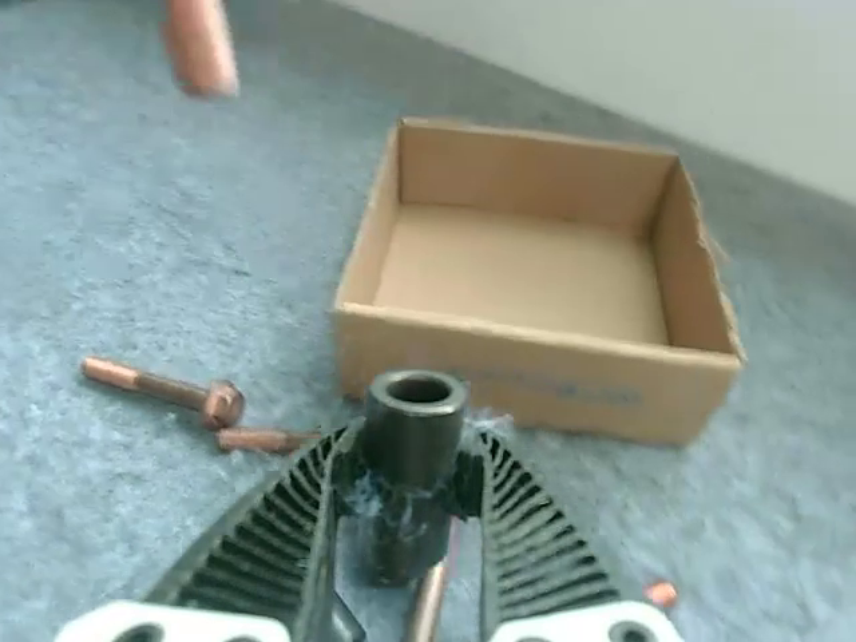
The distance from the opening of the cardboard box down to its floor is 5.3 centimeters.
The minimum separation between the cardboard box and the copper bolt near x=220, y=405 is 4.0 centimeters.
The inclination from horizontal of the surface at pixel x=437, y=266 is 3 degrees.
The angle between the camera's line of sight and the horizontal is 47 degrees.
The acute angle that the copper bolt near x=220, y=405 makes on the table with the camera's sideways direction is 25 degrees.
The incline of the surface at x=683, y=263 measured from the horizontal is 87 degrees.
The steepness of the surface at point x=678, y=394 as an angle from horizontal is 90 degrees.
